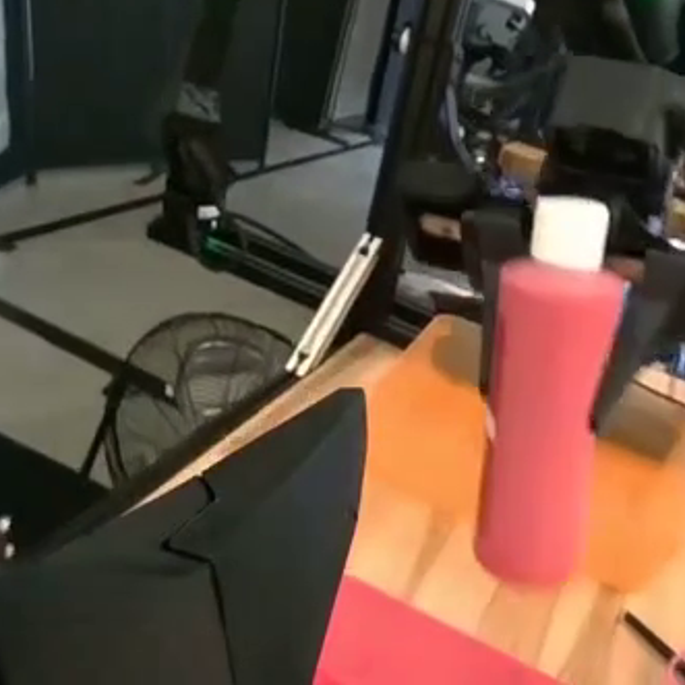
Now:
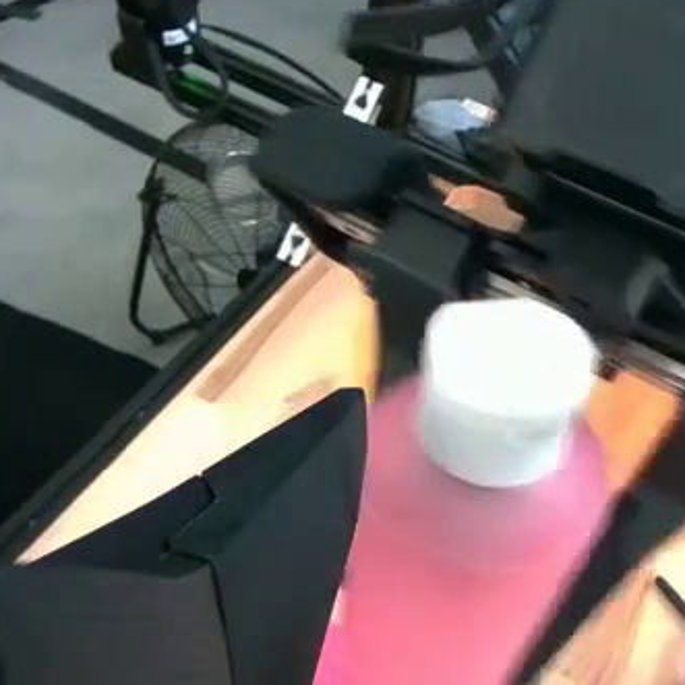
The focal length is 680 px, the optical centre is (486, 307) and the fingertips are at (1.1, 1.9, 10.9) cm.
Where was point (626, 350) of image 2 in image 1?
[609, 260]
